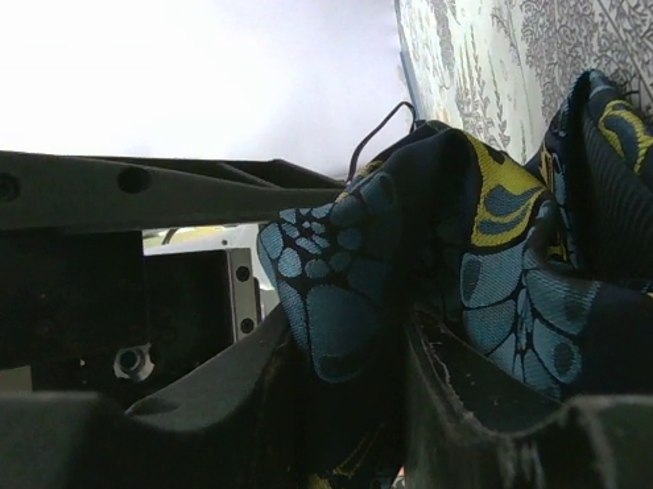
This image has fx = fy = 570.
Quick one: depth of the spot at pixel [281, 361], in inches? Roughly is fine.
Looks like 4 in.
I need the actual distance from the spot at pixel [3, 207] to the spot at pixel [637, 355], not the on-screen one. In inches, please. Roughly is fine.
roughly 6 in
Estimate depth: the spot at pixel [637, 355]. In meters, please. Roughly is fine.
Roughly 0.08 m from the viewpoint.
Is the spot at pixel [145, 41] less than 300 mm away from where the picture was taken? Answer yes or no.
No.
